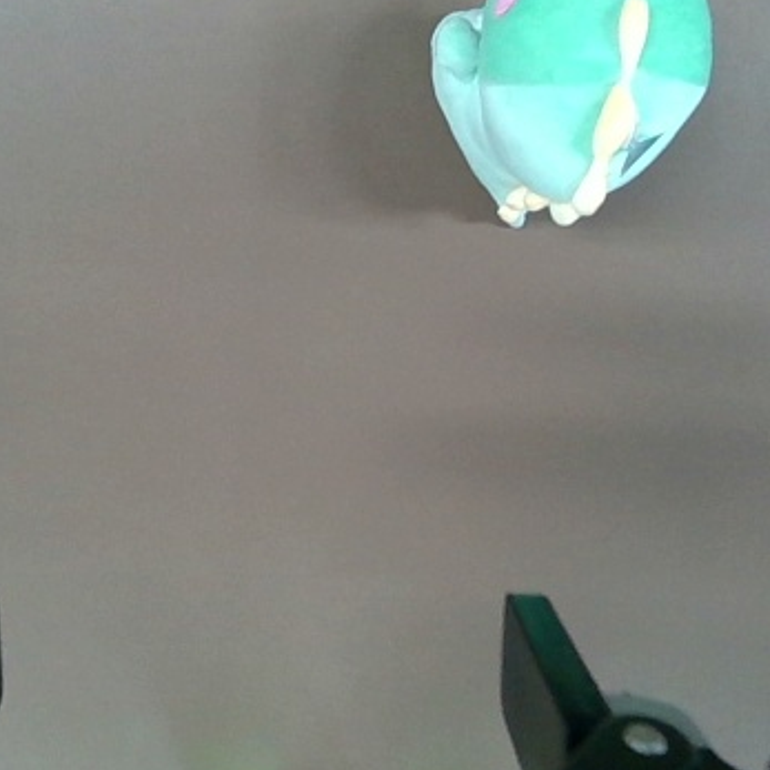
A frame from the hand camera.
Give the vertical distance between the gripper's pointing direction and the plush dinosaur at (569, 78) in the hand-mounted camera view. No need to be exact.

131mm up

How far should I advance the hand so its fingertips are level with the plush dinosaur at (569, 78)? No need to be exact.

218mm

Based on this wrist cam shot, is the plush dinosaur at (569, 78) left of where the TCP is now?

nope

